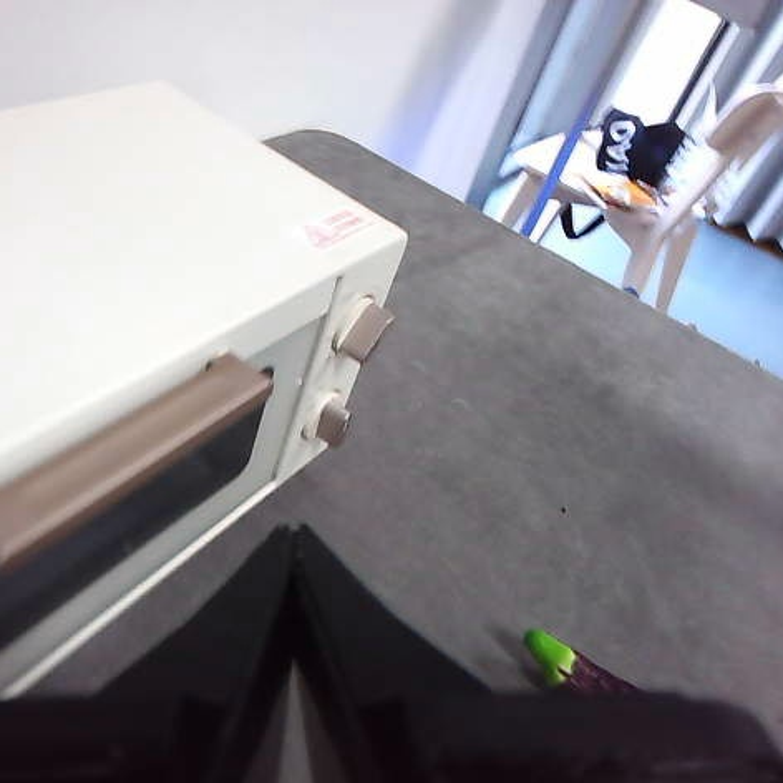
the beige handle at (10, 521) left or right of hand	left
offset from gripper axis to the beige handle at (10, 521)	9.2 cm left, 5.3 cm down
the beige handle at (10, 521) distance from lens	24.6 cm
